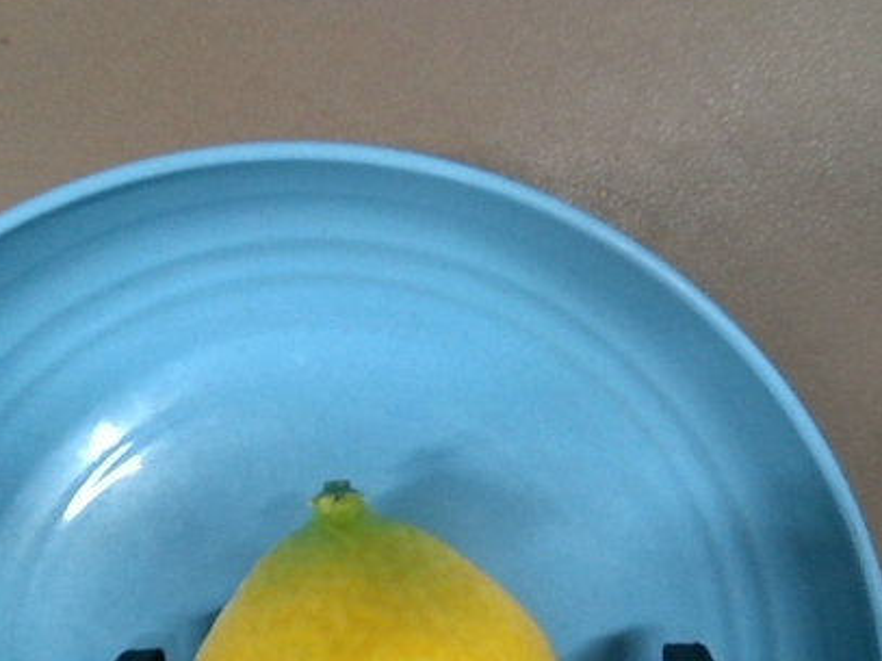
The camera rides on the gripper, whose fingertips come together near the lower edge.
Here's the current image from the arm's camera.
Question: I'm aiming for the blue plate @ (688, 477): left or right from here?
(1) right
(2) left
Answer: 1

